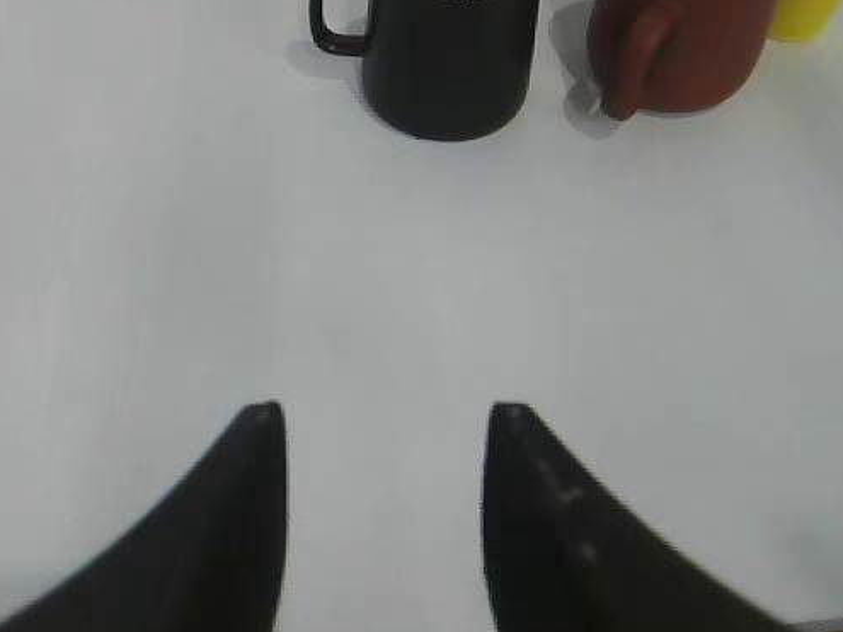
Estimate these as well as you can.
Q1. Advance the TCP 10 cm along its approach direction: would it remain short of the black cup @ [441, 16]?
A1. Yes

Q2. Horizontal alignment with the black cup @ [441, 16] requires moving which way, left or right?
A2. Right

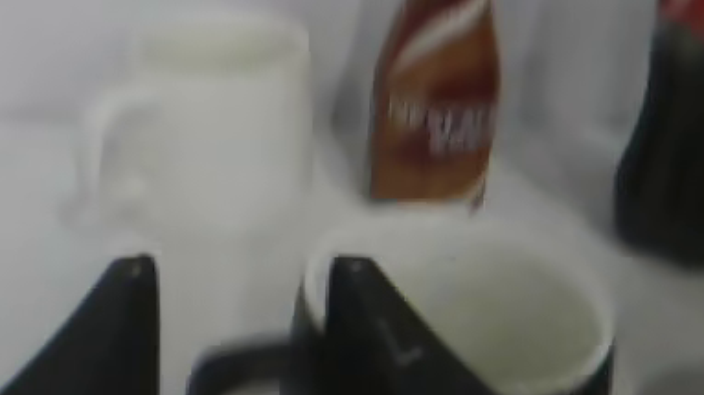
Q3. Advance the TCP 6 cm along its approach direction: would it remain short of the black cup @ [519, 316]?
A3. Yes

Q4. Horizontal alignment with the black cup @ [519, 316] requires moving which way, left or right?
A4. Right

